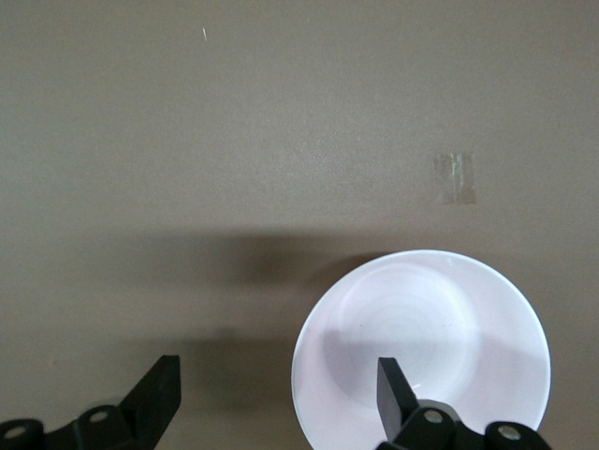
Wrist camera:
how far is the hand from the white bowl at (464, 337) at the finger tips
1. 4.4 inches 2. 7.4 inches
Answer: 1.
